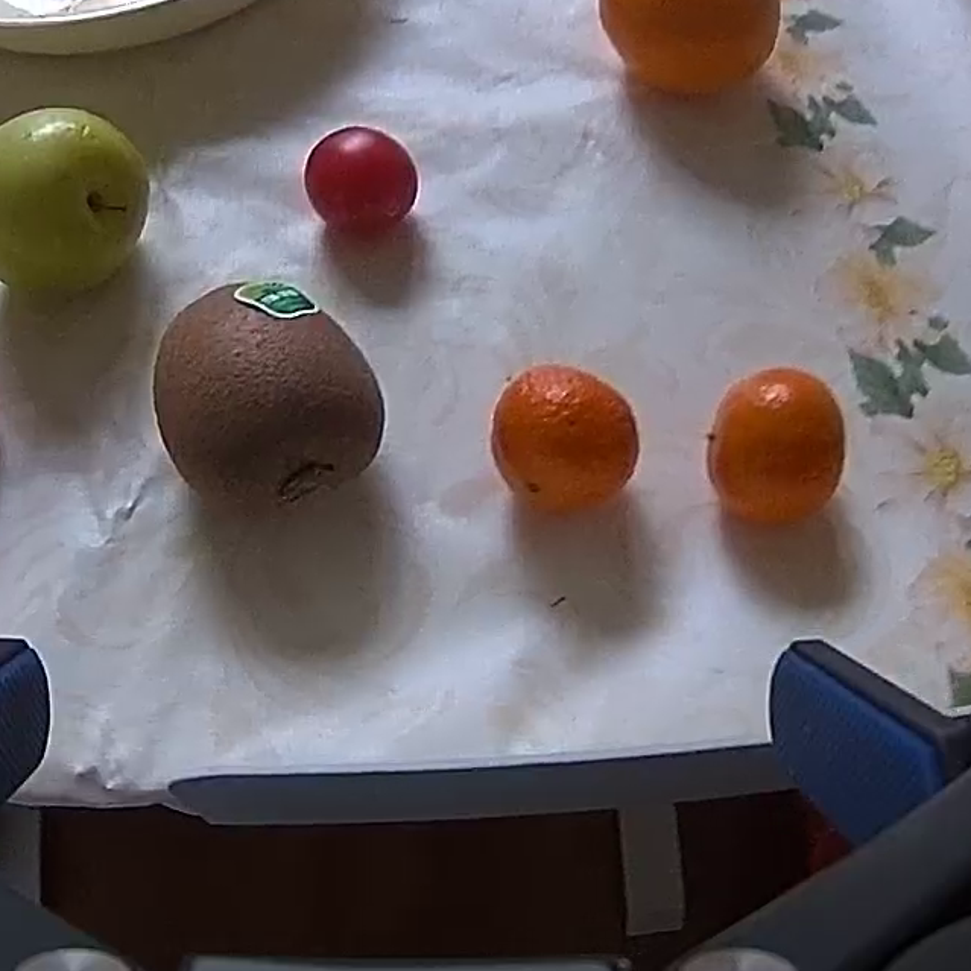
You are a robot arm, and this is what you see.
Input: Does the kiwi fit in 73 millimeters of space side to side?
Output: Yes.
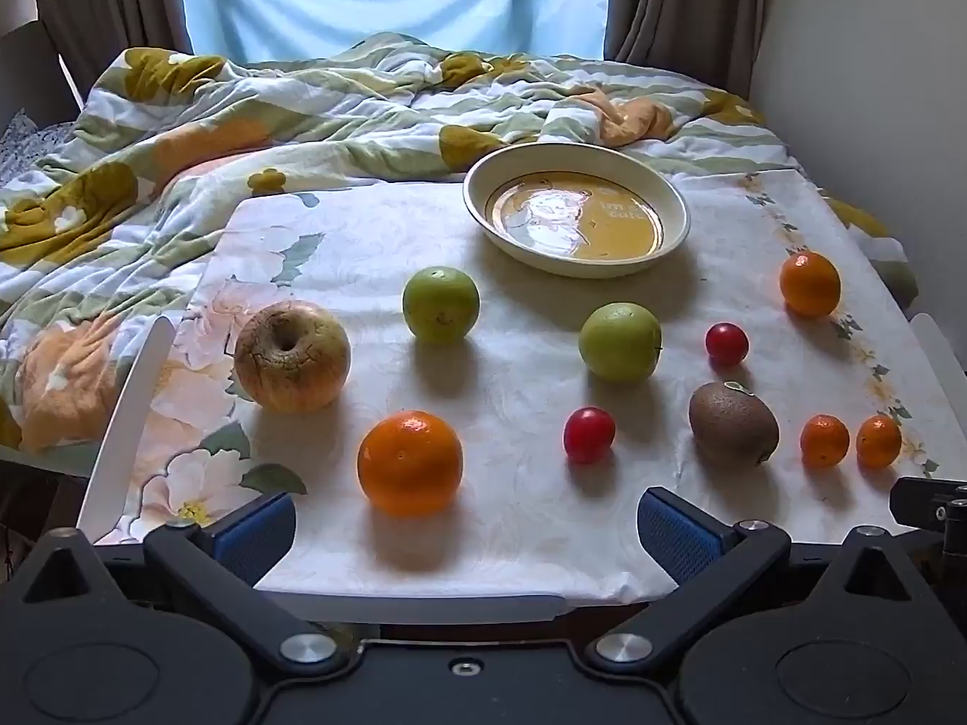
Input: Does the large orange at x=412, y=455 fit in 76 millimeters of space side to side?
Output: Yes.
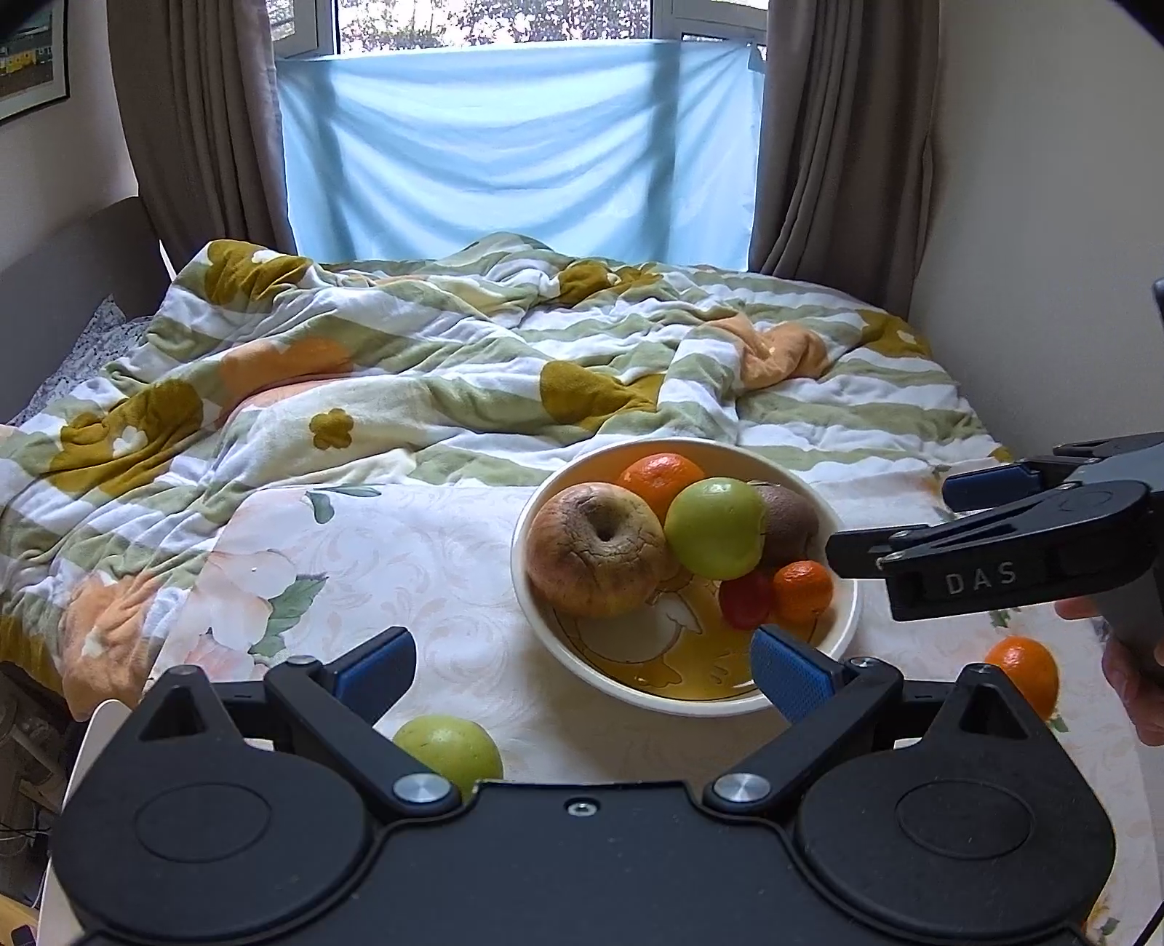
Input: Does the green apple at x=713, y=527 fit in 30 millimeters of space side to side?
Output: No.
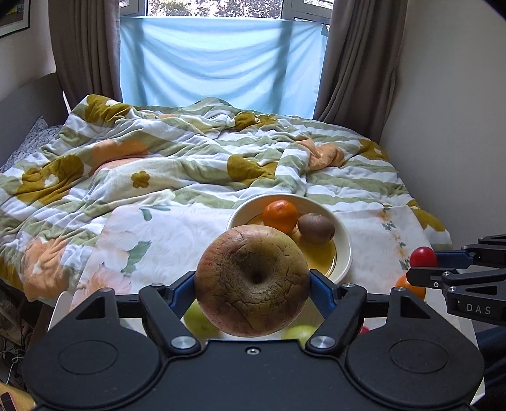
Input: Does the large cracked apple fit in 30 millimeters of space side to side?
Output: No.
